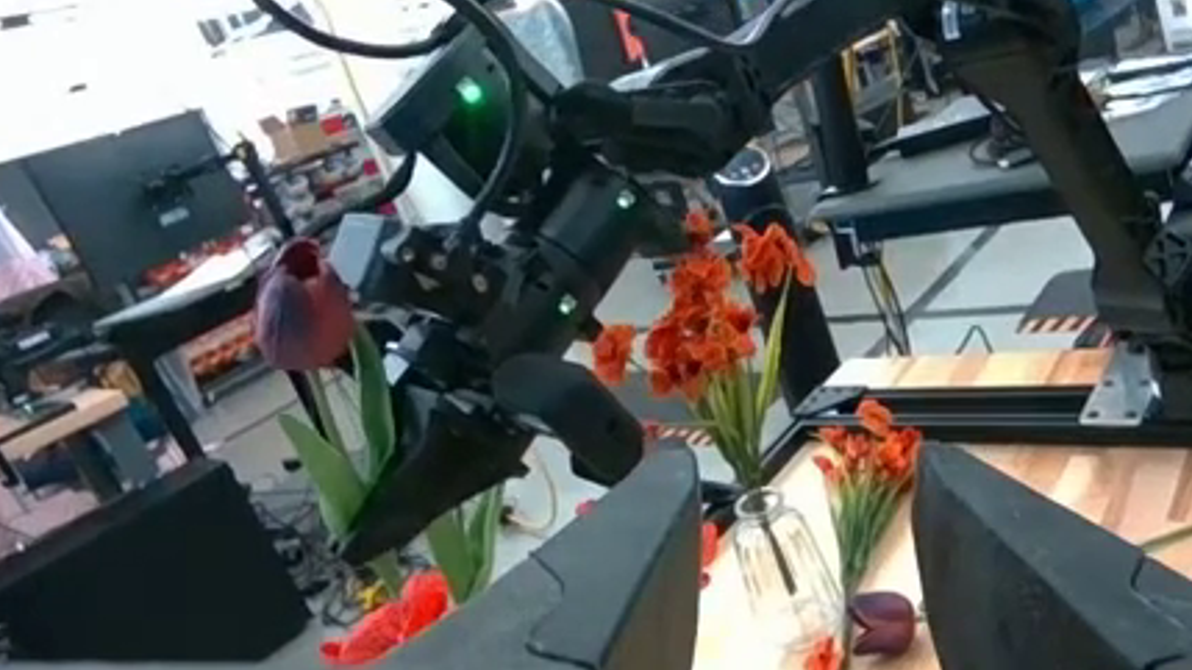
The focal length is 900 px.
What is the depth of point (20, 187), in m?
3.178
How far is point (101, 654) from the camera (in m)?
2.312
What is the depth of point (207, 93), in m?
4.492
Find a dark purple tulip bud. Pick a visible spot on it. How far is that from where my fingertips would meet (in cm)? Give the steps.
Where the fingertips would meet: pixel (811, 480), depth ≈ 11.0 cm
Dark purple tulip bud: pixel (304, 296), depth ≈ 32.8 cm
Ahead = object depth - fingertip depth = 32.8 - 11.0 = 21.8 cm
Right of the fingertips ≈ -16.5 cm
Down from the fingertips ≈ -2.9 cm
Total distance = √(ahead² + right² + down²) = √(21.8² + (-16.5)² + (-2.9)²) = 27.5 cm
